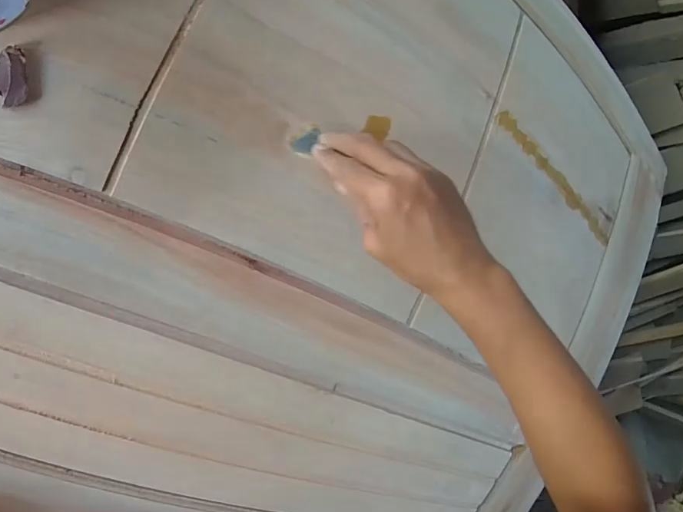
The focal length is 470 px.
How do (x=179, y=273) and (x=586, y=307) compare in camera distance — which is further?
(x=586, y=307)

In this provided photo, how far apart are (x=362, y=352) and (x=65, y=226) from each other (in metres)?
0.315

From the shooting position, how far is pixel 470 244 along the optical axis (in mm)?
343

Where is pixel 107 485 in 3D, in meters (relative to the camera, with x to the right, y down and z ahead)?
(-0.221, 0.220, 0.375)

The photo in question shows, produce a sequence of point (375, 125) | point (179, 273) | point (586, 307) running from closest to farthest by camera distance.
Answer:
1. point (179, 273)
2. point (375, 125)
3. point (586, 307)

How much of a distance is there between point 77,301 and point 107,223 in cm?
7.0

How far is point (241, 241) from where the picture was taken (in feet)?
1.333

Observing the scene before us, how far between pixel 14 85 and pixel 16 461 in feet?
1.111

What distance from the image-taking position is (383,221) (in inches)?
13.51

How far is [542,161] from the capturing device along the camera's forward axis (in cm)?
57.7

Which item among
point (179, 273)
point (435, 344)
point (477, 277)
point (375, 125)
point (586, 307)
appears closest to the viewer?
point (477, 277)

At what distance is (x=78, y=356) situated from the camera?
13.70 inches

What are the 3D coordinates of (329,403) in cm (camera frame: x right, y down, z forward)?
(-1.0, 15.3, 47.9)

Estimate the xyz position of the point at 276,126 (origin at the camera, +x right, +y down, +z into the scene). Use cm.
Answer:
(-5.1, -11.4, 40.1)

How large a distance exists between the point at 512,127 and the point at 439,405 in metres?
0.356

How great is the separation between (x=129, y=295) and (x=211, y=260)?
0.250 ft

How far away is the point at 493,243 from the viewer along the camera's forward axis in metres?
0.552

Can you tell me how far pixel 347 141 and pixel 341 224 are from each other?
3.98 inches

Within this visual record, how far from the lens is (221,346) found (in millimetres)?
412

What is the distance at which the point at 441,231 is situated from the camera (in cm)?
33.4

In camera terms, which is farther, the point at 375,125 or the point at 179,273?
the point at 375,125

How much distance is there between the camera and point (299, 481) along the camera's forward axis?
18.84 inches
